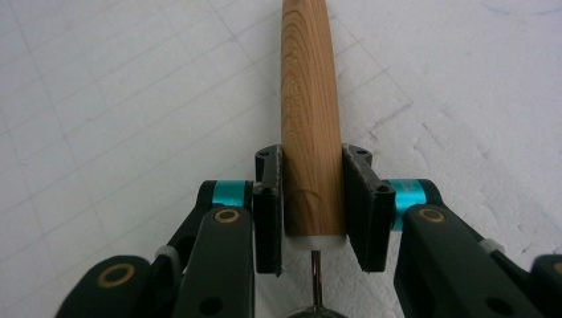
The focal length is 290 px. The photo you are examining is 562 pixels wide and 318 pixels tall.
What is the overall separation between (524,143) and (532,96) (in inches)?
0.90

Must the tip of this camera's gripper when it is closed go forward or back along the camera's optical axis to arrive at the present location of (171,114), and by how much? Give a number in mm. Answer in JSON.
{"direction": "forward", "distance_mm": 23}

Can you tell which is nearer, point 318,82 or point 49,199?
point 318,82

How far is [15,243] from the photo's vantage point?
4.90 inches

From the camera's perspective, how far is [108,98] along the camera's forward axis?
5.55 inches

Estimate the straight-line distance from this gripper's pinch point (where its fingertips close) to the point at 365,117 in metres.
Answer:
0.040

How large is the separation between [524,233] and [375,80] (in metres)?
0.084

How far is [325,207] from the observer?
78mm

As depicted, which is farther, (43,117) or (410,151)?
(43,117)

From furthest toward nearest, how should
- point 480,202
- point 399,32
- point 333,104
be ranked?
point 399,32 > point 480,202 > point 333,104

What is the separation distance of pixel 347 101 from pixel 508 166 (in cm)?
7.0

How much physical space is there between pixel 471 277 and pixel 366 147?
78mm

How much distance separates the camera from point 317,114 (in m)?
0.086

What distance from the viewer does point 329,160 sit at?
0.082m

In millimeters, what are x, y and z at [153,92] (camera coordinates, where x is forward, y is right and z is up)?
(140, -62, 32)

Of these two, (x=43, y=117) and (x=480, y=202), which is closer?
(x=480, y=202)

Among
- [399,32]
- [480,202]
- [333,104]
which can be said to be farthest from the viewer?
[399,32]

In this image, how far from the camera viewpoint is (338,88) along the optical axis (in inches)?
5.18

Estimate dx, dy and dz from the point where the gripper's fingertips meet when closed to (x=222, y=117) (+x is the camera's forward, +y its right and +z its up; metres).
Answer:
(0.020, -0.036, 0.025)

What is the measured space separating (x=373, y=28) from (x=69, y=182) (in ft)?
0.523

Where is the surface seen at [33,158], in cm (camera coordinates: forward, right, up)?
(13.5, -11.7, 0.0)

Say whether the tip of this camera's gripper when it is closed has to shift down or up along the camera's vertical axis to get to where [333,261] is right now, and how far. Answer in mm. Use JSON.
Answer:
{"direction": "down", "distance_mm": 33}

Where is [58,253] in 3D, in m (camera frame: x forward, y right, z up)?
(0.121, -0.094, -0.041)

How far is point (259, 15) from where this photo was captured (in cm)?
14.7

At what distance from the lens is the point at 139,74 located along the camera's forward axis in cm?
14.3

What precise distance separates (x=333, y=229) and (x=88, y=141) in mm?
123

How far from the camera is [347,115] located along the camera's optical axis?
0.418 feet
